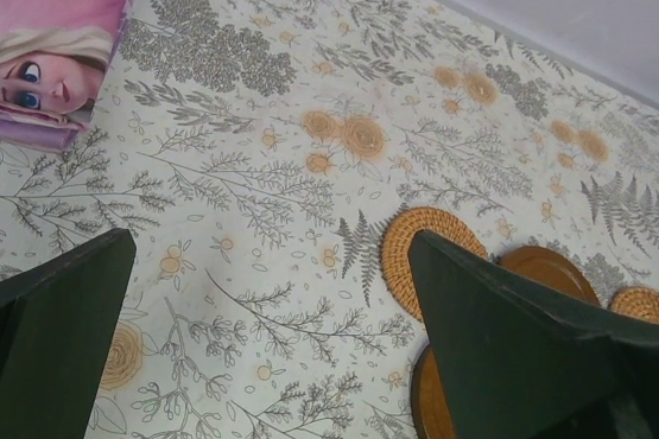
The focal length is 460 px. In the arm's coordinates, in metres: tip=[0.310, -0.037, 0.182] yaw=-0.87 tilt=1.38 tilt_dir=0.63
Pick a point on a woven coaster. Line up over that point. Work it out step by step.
Woven coaster: at (412, 221)
Where the gripper would land: (192, 335)
Offset right in the image ≈ 0.170 m
Offset up in the image ≈ 0.096 m
Image right, in the arm's axes = (cos(yaw), sin(yaw)) = (cos(-0.87), sin(-0.87)) = (0.645, -0.764)
Image up, in the arm's axes = (-sin(yaw), cos(yaw)) = (0.764, 0.645)
Move = offset right · image right + offset up · image up = 0.170 · (0.645, -0.764) + 0.096 · (0.764, 0.645) = (0.183, -0.068) m
Target = tip + move = (0.310, -0.037) + (0.183, -0.068) = (0.493, -0.105) m
Distance to move = √(0.183² + (-0.068)²) = 0.195 m
Lined up to begin with (within 0.02 m)? 0.195 ≥ 0.02, so no
